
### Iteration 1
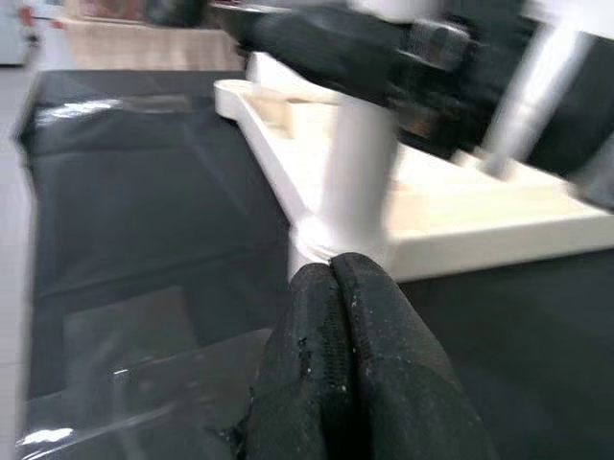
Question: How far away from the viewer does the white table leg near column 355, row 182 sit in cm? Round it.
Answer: 17 centimetres.


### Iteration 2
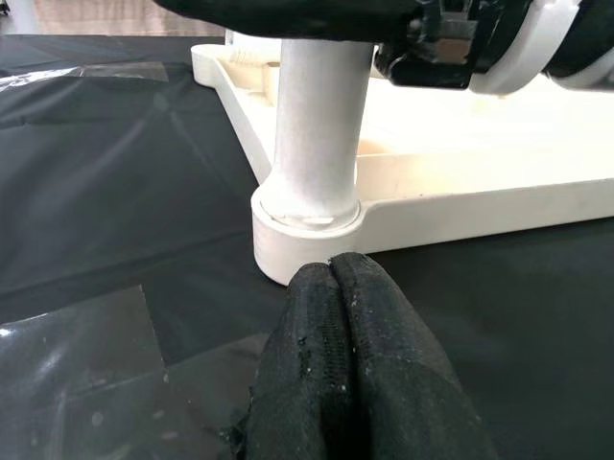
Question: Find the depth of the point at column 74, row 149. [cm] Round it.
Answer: 28 centimetres.

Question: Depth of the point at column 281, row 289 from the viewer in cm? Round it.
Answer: 19 centimetres.

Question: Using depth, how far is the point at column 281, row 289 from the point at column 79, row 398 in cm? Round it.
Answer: 9 centimetres.

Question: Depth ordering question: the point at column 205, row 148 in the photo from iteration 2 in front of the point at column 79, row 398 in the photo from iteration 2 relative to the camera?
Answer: No.

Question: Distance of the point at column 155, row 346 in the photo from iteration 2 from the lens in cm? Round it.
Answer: 16 centimetres.

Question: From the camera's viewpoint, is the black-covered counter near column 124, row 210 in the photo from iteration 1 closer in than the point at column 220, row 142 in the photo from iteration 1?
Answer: Yes.

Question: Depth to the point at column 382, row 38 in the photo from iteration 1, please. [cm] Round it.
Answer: 12 centimetres.

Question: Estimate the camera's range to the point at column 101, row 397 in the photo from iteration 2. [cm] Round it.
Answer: 14 centimetres.

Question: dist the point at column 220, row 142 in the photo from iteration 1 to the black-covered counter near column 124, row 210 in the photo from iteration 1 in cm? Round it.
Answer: 15 centimetres.

